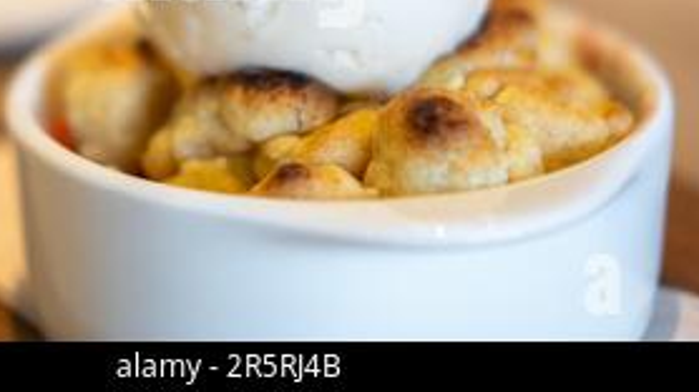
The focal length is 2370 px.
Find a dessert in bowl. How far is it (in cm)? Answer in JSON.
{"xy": [340, 121], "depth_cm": 39.2}
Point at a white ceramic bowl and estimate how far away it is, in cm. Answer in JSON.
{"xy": [345, 247], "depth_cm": 36.5}
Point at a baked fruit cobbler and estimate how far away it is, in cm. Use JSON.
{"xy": [350, 136], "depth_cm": 38.7}
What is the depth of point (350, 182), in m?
0.38
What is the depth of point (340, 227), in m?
0.36
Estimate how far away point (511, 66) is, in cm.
41.2
